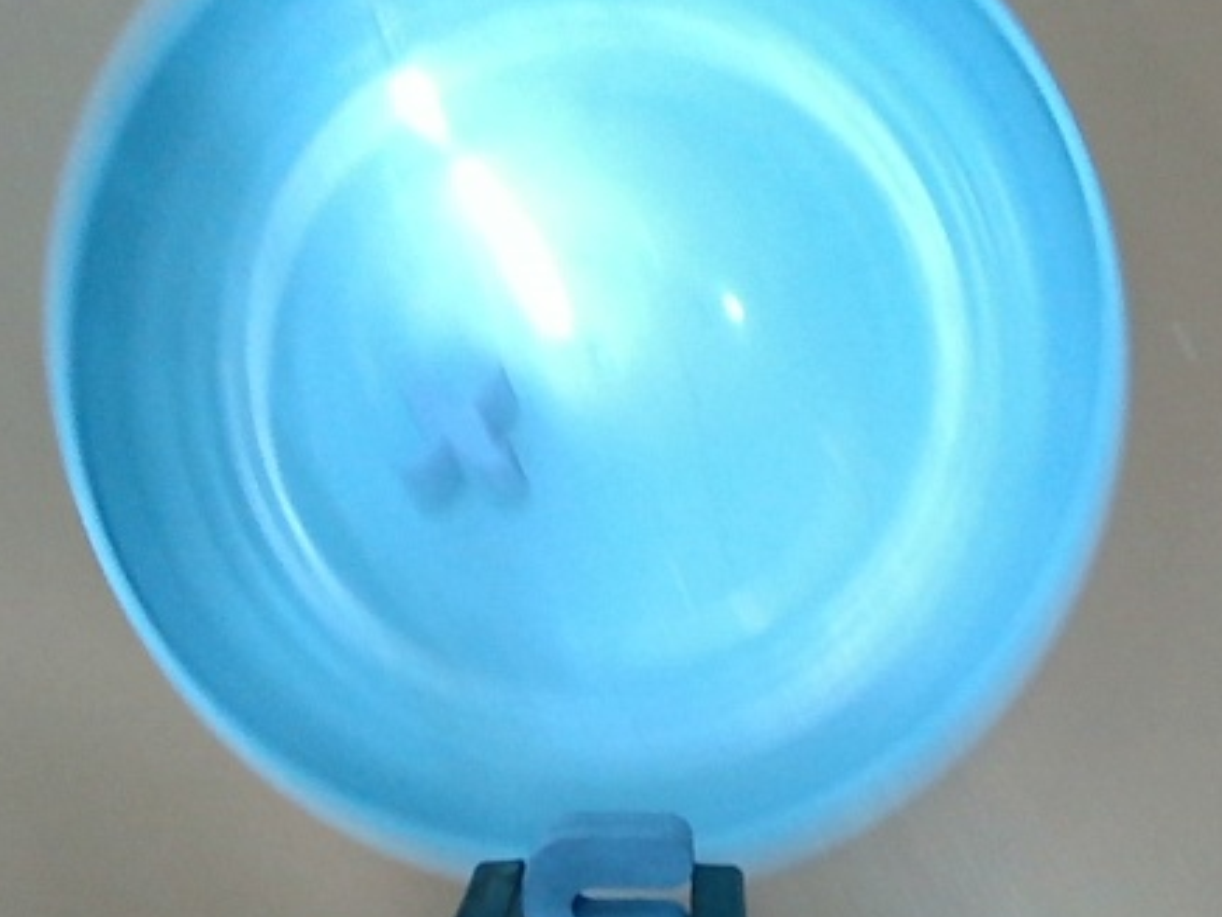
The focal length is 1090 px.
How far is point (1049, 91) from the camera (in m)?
0.204
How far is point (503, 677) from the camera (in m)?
0.223
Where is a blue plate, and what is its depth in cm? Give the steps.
Position in the image: (587, 343)
Endpoints: (51, 370), (1122, 370)
Apparent size = 1122 - 51 = 1071 px
Actual size ~ 19.9 cm
Distance = focal length * actual size / apparent size = 1090 * 19.9 / 1071 = 20.3 cm
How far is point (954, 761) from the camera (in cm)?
23.8
